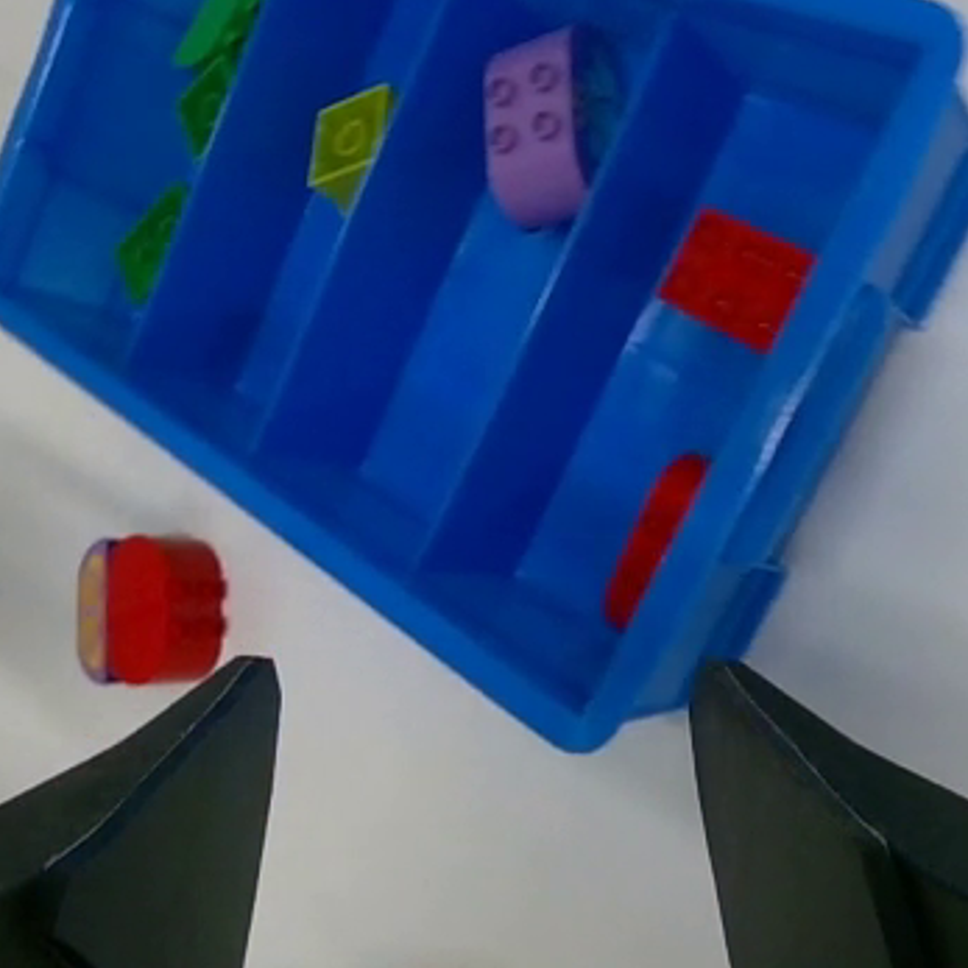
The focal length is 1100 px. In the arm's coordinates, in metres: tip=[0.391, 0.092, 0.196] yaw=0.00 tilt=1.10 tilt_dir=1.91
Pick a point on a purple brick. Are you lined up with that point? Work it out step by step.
Purple brick: at (528, 79)
Spot straight below the gripper: (874, 676)
Error right in the image ≈ -0.083 m
Error up in the image ≈ 0.189 m
Image right, in the arm's axes = (cos(yaw), sin(yaw)) = (cos(0.00), sin(0.00)) = (1.000, 0.000)
Image up, in the arm's axes = (-sin(yaw), cos(yaw)) = (0.000, 1.000)
Move = error right × image right + error up × image up = -0.083 × (1.000, 0.000) + 0.189 × (0.000, 1.000) = (-0.083, 0.189) m
New position = tip + move = (0.391, 0.092) + (-0.083, 0.189) = (0.308, 0.281) m
Distance to move = √((-0.083)² + 0.189²) = 0.206 m
Lined up (within 0.02 m)? 0.206 ≥ 0.02, so no
